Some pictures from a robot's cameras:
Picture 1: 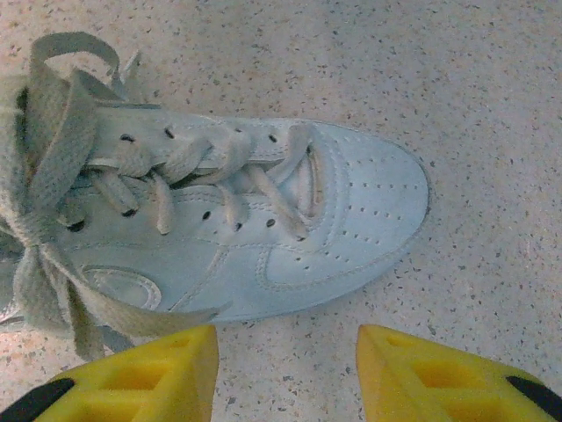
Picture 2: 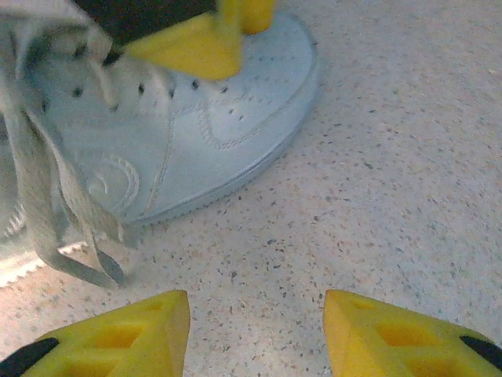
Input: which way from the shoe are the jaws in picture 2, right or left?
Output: Right
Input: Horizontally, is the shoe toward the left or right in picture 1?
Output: Left
